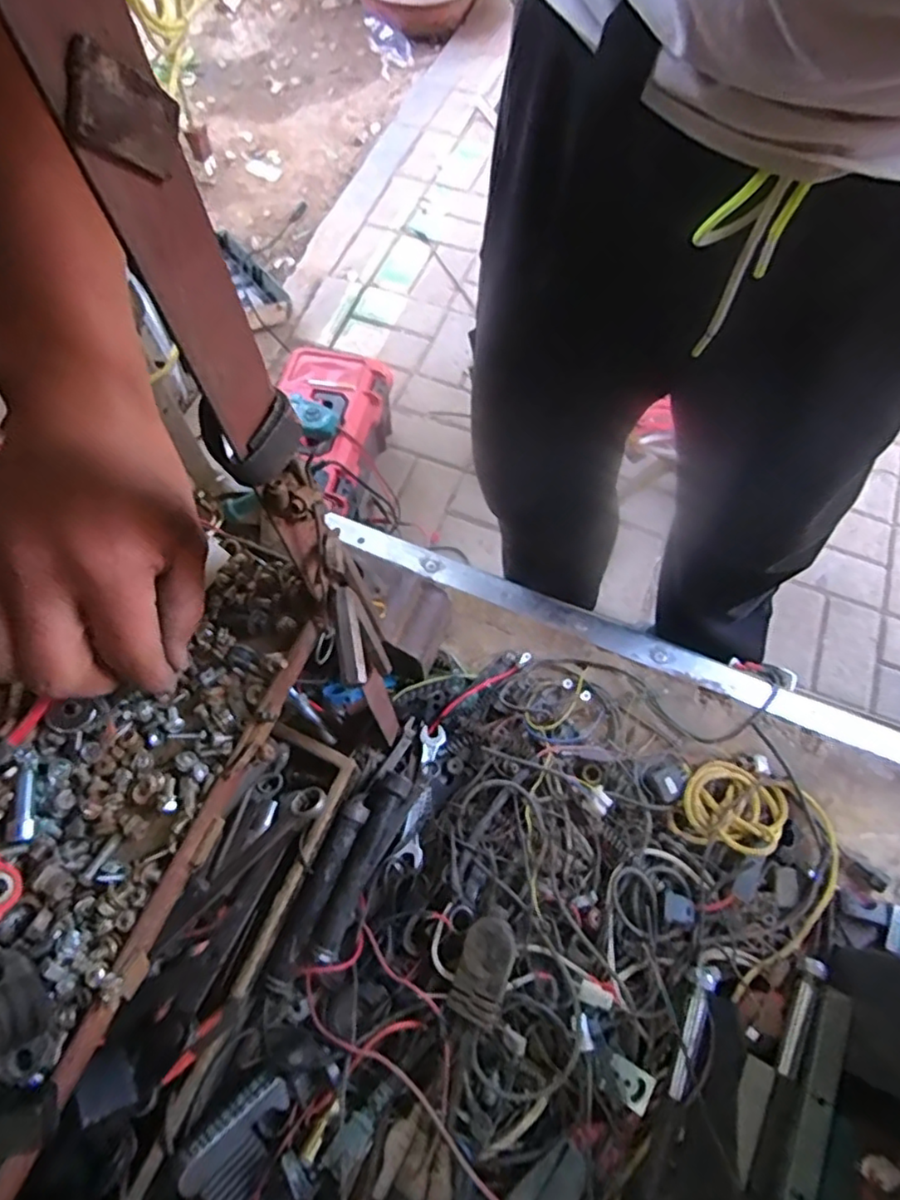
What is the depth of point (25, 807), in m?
0.263
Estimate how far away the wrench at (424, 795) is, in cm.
66.6
